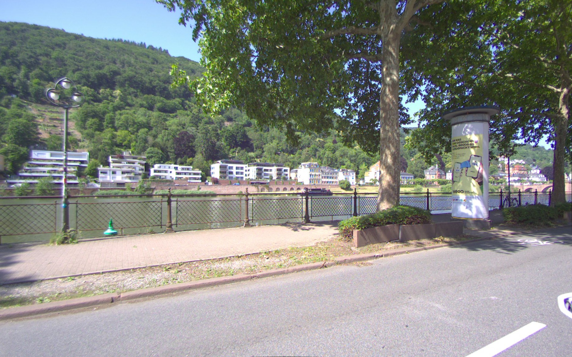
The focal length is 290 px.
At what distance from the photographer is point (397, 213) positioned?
8.01m

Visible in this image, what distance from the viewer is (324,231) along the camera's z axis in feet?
28.8

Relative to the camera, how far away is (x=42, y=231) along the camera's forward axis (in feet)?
24.1

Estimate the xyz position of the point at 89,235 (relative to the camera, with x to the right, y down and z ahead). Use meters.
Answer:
(-5.25, 1.40, 7.74)

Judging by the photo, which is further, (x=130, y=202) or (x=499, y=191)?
(x=499, y=191)

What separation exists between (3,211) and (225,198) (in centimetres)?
543

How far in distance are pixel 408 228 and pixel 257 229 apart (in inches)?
175

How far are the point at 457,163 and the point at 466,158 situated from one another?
348 mm

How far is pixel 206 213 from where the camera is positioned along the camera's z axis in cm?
935

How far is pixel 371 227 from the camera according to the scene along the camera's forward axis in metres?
7.39

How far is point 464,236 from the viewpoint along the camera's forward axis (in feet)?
29.2

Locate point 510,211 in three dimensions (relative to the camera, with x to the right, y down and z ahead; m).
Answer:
(8.88, 1.16, 11.69)

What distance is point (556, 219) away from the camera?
42.7 feet

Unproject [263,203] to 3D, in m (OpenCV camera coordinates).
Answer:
(-0.87, 0.78, 10.43)

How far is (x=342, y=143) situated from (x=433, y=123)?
7.49m

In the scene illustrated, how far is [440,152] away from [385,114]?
12.9 metres

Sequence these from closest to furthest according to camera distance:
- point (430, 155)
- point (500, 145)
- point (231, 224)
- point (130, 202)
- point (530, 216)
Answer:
1. point (130, 202)
2. point (231, 224)
3. point (530, 216)
4. point (500, 145)
5. point (430, 155)

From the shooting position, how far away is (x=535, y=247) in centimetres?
717

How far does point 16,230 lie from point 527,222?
651 inches

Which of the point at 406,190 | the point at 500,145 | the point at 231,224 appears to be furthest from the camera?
the point at 500,145

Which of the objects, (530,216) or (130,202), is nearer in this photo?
(130,202)

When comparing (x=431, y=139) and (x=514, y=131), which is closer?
(x=431, y=139)

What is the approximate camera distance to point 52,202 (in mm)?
7441
